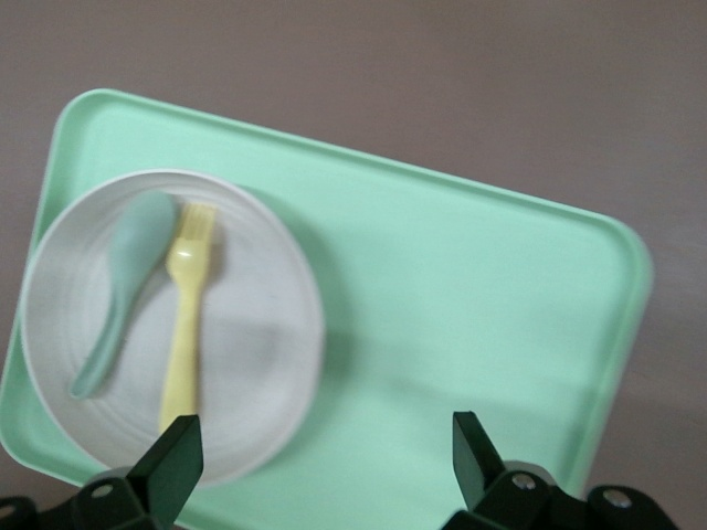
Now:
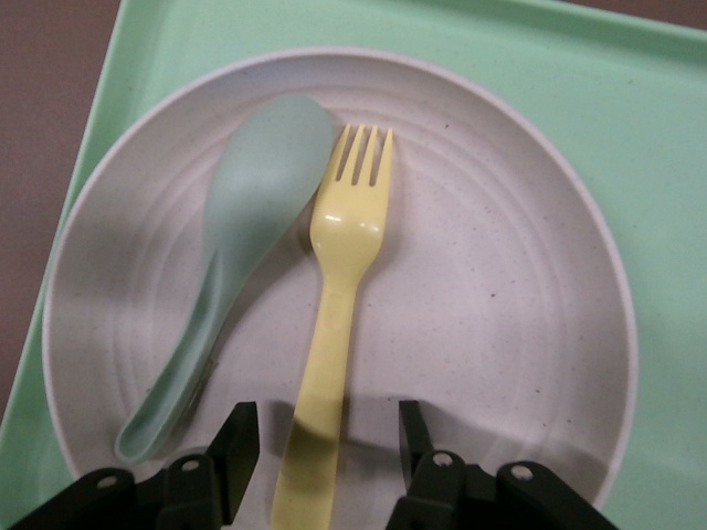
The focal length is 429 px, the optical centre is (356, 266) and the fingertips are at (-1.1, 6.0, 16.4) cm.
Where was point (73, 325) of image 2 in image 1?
[40, 323]
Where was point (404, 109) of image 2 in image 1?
[218, 196]
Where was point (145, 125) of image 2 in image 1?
[71, 210]
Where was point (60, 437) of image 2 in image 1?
[37, 389]
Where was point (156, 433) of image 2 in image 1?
[92, 383]
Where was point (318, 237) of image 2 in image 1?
[175, 269]
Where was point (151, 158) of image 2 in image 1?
[77, 227]
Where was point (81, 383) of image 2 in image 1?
[46, 356]
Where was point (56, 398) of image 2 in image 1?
[33, 366]
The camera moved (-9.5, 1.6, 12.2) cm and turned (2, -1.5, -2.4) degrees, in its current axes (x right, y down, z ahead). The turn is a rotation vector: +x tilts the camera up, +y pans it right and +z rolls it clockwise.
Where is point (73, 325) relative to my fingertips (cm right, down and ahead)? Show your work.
Same point in image 1: (40, 323)
Lens distortion: small, but there's too little parallax to triangulate reliably
Depth ≈ 15.7 cm
Right of the camera = (x - centre x) · depth / focal length = (73 - 356) · 15.7 / 429 = -10.4 cm
Down from the camera = (y - centre y) · depth / focal length = (325 - 266) · 15.7 / 429 = 2.2 cm
From the fingertips = (right, down, depth) - fingertips = (-10.4, 2.2, 15.7) - (-1.1, 6.0, 16.4) = (-9.3, -3.8, -0.7) cm
Between the fingers? no
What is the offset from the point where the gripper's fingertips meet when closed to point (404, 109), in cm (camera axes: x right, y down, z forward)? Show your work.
Same point in image 1: (218, 196)
Lens distortion: small
With the camera's turn undone = (218, 196) rotated by (-2, 1.5, 2.4) degrees = (234, 206)
Shift in x = 234 - 404 = -170 px
Pixels from centre = 234 - 356 = -122 px
Depth = (focal length · move right - pixels from centre · move ahead) / shift = (429 · (-9.5) - (-122) · 12.2) / (-170) = (-4075.5 - (-1488.4)) / (-170) = -2587.1 / (-170) = 15.2 cm
Right of the camera = (x - centre x) · depth / focal length = (404 - 356) · 15.2 / 429 = 1.7 cm
Down from the camera = (y - centre y) · depth / focal length = (109 - 266) · 15.2 / 429 = -5.6 cm
From the fingertips = (right, down, depth) - fingertips = (1.7, -5.6, 15.2) - (-1.1, 6.0, 16.4) = (2.8, -11.6, -1.2) cm
Between the fingers? no
